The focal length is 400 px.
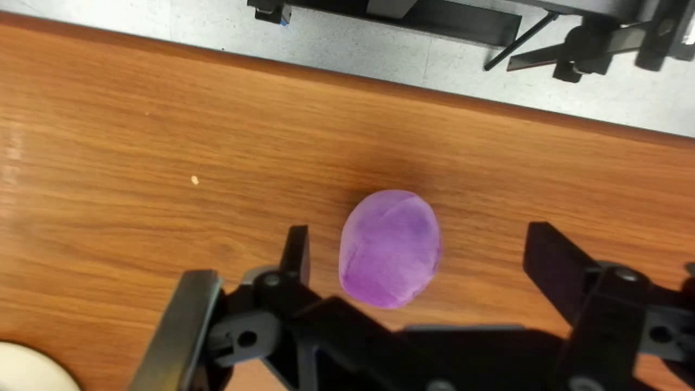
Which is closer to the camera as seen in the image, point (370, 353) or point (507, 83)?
point (370, 353)

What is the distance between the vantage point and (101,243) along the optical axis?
0.875ft

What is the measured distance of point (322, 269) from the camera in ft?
0.907

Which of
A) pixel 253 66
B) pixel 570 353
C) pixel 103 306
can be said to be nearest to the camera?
pixel 570 353

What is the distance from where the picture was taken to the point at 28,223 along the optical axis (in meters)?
0.263

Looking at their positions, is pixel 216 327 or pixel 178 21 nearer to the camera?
pixel 216 327

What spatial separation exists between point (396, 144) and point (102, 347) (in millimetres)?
256

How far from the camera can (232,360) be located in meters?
0.112

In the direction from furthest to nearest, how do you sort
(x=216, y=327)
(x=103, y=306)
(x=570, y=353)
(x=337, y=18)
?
(x=337, y=18), (x=103, y=306), (x=216, y=327), (x=570, y=353)

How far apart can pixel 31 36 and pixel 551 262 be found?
11.40 inches

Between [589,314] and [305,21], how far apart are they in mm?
1094

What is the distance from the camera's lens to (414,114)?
24.7cm

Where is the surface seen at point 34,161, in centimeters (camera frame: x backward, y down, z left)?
(-25.1, -2.2, 19.8)

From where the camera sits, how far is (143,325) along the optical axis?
0.287 metres

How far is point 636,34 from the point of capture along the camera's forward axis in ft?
0.871

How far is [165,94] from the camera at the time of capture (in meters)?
0.240

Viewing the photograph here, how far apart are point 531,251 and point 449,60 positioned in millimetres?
1021

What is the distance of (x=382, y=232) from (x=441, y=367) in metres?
0.124

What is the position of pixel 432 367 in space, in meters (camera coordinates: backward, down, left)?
(-0.073, 0.032, -0.015)

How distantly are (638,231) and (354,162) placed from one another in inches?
7.78

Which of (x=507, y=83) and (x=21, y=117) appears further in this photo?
(x=507, y=83)

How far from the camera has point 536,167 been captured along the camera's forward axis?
25.7cm

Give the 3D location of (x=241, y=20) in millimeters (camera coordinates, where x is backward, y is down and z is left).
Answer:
(-1057, -469, 285)
